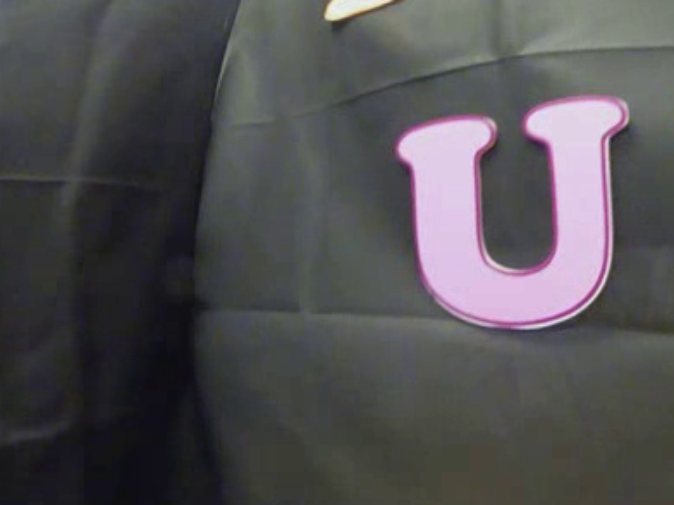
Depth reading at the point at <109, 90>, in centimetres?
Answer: 85.5 centimetres.
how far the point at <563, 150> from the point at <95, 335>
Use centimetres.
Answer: 70.2 centimetres.
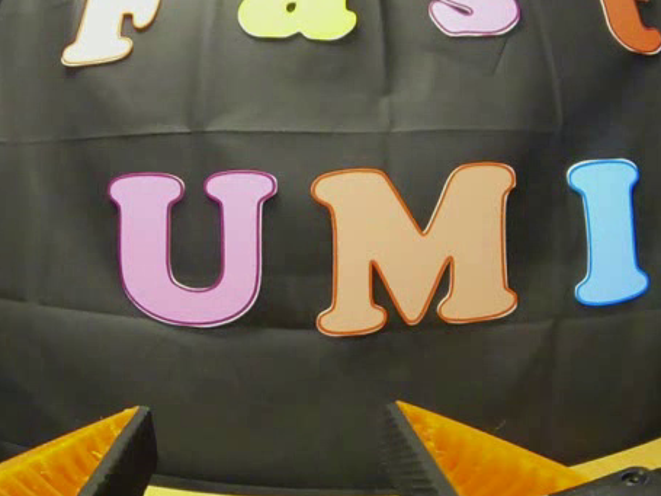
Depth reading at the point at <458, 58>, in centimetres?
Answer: 70.8 centimetres.
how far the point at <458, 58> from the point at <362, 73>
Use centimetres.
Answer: 17.2 centimetres.
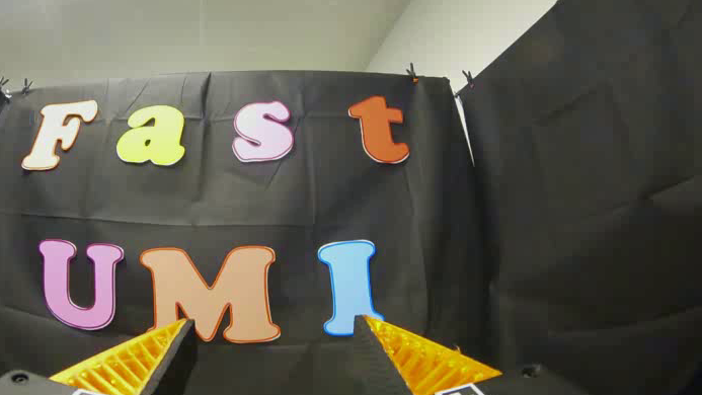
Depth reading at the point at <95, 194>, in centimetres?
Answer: 72.5 centimetres.
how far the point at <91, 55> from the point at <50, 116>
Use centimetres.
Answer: 169.4 centimetres.
